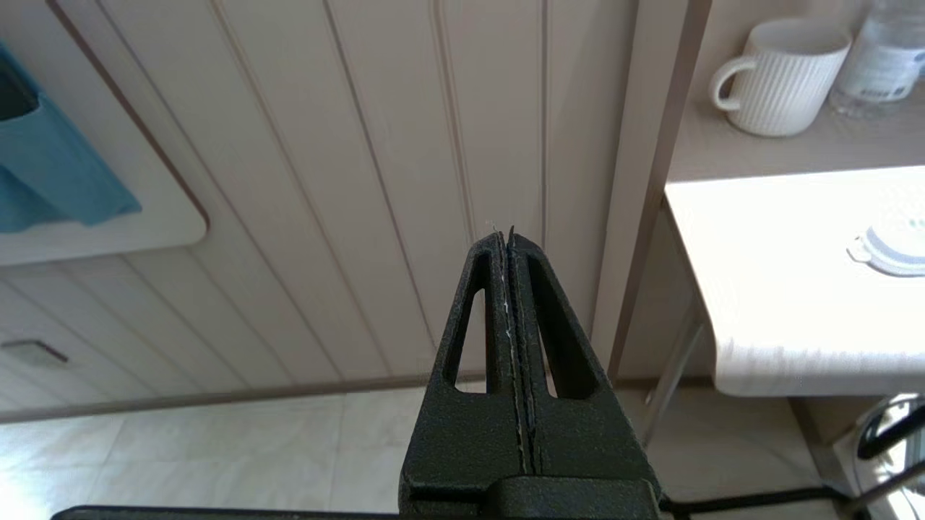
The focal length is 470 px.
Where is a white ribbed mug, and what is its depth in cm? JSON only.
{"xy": [788, 63], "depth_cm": 45.8}
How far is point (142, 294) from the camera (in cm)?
89.4
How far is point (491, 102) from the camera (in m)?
0.61
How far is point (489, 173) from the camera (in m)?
0.69
